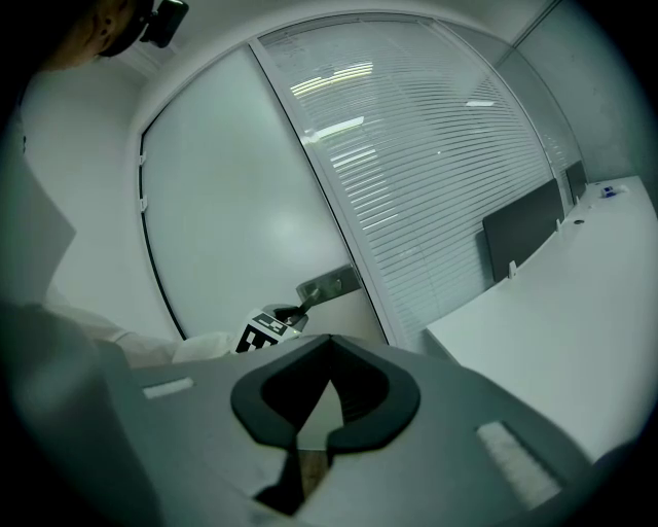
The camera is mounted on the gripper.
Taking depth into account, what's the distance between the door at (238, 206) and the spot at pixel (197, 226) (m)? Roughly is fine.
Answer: 0.20 metres
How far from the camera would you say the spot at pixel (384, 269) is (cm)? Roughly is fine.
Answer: 45 centimetres
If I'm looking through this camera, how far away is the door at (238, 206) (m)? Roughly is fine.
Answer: 0.45 metres
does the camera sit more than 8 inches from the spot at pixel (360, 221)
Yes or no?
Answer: yes
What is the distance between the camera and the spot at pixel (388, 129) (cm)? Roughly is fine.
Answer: 39 centimetres
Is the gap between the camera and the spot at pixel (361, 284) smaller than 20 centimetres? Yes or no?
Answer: no
